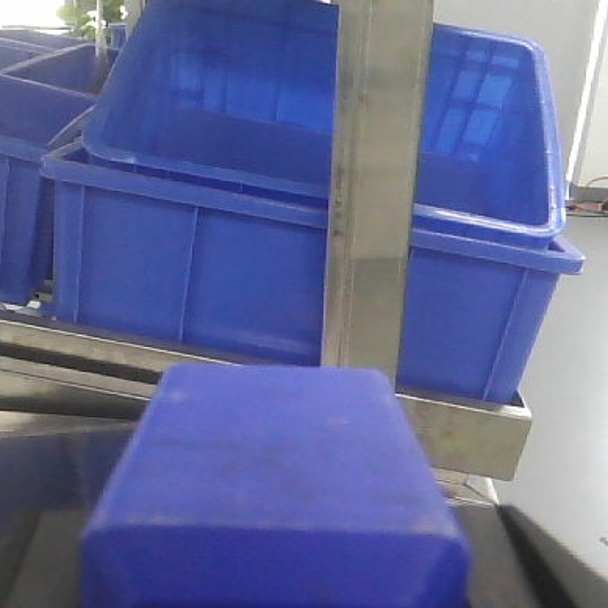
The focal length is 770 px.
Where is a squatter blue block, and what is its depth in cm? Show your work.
Position in the image: (274, 543)
Edge pixels: (83, 557), (468, 557)
Span in pixels = 468 − 83 = 385 px
True span ≈ 3.9 cm
Distance from the camera = focal length × true span ÷ span in pixels = 770 × 3.9 ÷ 385 = 7.8 cm
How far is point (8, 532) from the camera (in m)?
0.521
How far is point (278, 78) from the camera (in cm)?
93.0
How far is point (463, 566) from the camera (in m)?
0.079
